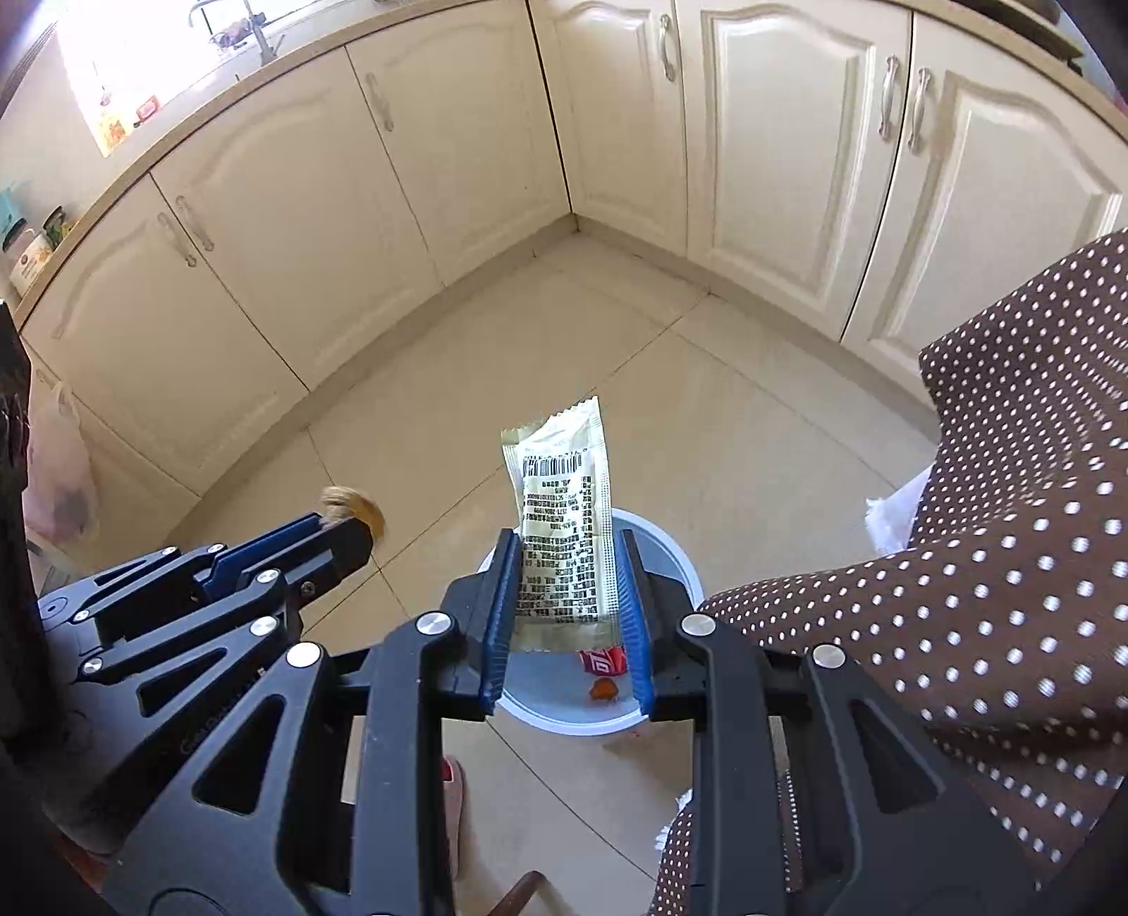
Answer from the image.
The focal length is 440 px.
How wide do my fingers need to spread to hold the pale printed wrapper seen at column 558, row 459, in cm?
Answer:
2.7cm
Tell me the distance from the camera to the pale printed wrapper seen at column 558, row 459. (Unit: cm)
Answer:
13.6cm
